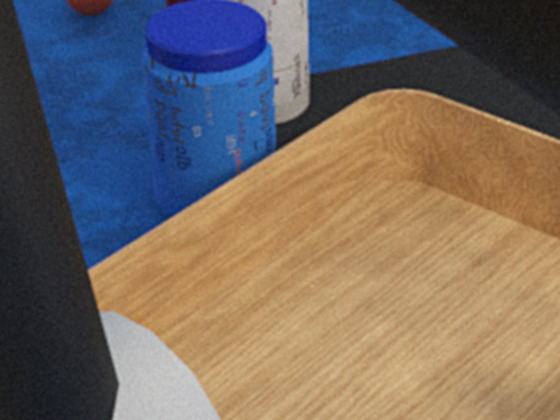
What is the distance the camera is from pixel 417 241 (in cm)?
80.8

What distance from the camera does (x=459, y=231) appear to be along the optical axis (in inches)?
32.08

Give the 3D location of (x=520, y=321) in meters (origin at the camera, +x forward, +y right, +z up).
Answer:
(0.742, 0.134, -0.062)

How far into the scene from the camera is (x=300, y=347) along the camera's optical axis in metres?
0.73

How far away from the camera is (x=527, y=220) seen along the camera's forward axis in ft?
2.67

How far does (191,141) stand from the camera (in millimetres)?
792

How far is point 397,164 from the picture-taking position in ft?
2.81

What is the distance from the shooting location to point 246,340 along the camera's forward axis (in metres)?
0.73

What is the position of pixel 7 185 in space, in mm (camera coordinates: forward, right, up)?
(350, -71, 7)

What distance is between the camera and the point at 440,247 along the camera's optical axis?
80.2 cm
